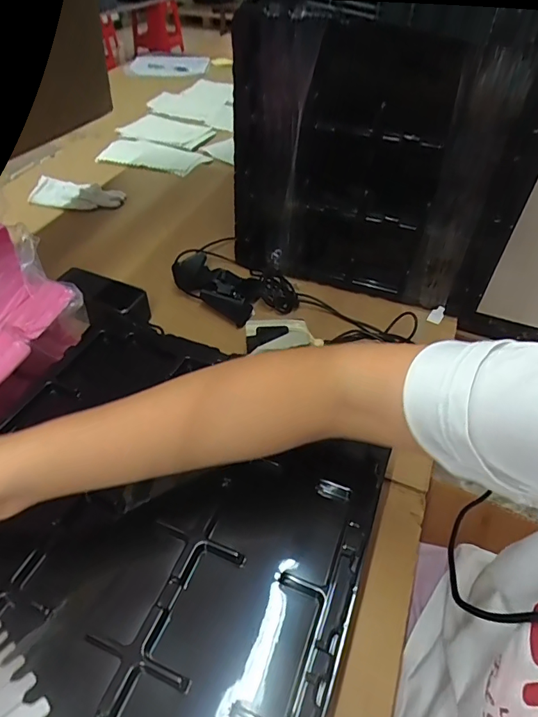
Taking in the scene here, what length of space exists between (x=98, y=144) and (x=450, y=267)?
0.852m

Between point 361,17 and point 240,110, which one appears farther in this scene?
point 240,110

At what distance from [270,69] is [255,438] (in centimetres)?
44.6

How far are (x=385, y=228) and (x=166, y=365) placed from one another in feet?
1.178

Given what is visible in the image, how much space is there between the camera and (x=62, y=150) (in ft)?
3.340

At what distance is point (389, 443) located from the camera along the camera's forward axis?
0.320 metres

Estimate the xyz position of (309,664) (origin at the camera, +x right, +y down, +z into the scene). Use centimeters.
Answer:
(2.5, 19.1, 28.3)

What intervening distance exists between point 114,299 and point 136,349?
0.164 metres

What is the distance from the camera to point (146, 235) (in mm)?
998

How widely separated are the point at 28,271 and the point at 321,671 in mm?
446

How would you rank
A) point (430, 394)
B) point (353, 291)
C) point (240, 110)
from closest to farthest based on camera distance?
point (430, 394) < point (240, 110) < point (353, 291)

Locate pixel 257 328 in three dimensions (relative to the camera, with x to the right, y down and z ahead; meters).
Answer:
(-0.014, -0.037, 0.565)

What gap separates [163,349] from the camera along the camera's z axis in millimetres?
477

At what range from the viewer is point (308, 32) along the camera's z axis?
505 millimetres

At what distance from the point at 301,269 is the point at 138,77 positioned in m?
1.119

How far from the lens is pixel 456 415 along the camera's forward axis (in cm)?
25.7

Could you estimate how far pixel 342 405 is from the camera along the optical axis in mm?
313

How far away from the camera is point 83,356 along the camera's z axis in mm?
478

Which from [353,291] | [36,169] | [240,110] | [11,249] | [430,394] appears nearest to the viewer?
[430,394]

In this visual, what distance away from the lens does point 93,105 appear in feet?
2.825

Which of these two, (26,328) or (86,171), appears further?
(86,171)

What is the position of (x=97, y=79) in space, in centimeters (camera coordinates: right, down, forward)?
(-31.5, -51.1, 82.9)

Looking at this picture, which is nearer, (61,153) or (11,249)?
(11,249)
